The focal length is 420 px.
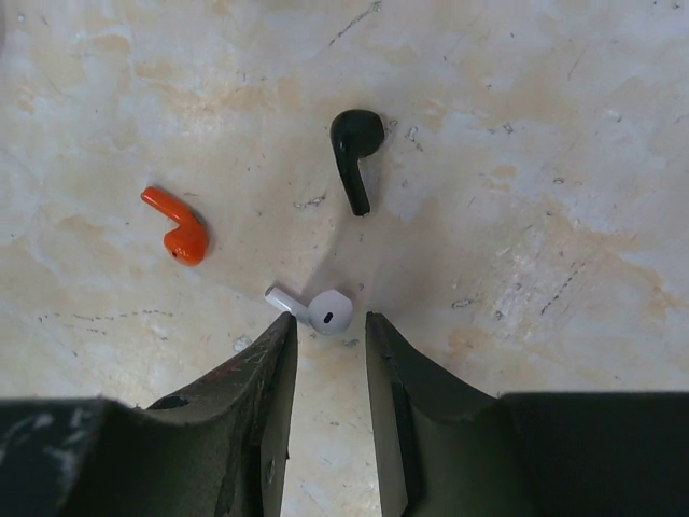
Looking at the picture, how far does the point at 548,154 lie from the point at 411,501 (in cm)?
10.5

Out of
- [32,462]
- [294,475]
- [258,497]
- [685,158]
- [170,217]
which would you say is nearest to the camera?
[32,462]

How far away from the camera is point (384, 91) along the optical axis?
130 millimetres

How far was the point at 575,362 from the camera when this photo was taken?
0.468 ft

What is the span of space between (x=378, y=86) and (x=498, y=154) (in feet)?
0.139

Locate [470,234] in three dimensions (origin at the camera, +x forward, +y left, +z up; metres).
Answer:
(0.137, -0.041, 0.009)

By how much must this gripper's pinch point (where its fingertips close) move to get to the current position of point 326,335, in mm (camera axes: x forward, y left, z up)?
(9, 3, -7)

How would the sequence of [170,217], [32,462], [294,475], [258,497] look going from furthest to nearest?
[294,475] → [170,217] → [258,497] → [32,462]

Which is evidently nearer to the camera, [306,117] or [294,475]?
[306,117]

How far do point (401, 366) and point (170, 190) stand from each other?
4.30 inches

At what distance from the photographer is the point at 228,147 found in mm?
145

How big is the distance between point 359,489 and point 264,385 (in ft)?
0.386

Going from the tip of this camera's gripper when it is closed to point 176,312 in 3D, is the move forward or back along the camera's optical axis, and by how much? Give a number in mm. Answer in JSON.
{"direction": "forward", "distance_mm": 21}

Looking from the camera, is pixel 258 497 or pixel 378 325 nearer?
pixel 258 497

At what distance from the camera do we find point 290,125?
139 millimetres

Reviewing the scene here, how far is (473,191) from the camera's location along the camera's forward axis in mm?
133

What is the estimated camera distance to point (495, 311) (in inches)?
5.64

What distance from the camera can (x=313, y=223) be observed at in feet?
0.482

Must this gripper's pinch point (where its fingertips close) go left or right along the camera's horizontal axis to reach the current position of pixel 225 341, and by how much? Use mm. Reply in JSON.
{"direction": "left", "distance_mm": 44}

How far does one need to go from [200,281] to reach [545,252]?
0.406ft

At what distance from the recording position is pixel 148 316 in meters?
0.173

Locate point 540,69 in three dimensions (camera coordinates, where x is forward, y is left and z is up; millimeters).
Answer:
(120, -56, 55)

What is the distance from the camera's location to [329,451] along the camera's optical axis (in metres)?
0.175

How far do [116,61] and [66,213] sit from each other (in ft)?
0.208

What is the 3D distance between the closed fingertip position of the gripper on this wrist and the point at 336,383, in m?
0.031

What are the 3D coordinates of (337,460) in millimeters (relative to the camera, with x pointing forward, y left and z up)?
(175, 3, -83)

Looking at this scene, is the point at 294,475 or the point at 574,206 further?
the point at 294,475
